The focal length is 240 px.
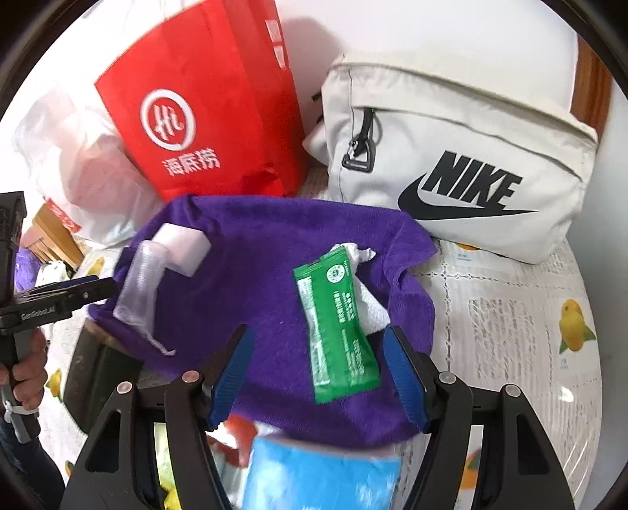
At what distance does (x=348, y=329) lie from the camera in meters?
0.184

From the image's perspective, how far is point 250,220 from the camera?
0.284 m

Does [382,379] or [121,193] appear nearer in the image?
[382,379]

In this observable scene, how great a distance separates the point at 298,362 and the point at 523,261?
0.267 meters

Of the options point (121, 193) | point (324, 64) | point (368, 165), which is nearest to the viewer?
point (368, 165)

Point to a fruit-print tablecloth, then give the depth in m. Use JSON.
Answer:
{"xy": [522, 322], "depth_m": 0.172}

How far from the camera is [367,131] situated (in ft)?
0.654

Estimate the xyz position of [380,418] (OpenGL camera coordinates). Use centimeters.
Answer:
(3.8, -9.5, -12.7)

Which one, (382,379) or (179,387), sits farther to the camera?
(382,379)

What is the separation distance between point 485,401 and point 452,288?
0.163 meters

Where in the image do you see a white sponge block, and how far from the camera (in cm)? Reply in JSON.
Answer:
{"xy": [181, 249], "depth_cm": 24.4}

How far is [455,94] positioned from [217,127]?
0.233 metres

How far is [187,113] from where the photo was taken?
190mm

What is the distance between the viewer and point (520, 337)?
0.540ft

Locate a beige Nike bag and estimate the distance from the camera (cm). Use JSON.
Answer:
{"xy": [463, 165], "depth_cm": 16.9}

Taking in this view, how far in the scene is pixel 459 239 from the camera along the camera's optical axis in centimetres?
22.1

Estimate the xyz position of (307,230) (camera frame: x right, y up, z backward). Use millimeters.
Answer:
(-12, 40, -263)

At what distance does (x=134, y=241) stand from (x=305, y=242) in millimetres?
241

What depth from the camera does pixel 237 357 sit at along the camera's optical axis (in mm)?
90

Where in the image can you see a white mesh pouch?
(141,286)

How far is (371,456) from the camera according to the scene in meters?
0.102

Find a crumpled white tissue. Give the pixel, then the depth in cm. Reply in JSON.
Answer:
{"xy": [369, 310], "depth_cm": 18.9}

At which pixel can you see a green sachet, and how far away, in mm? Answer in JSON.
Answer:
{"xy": [338, 330], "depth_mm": 188}
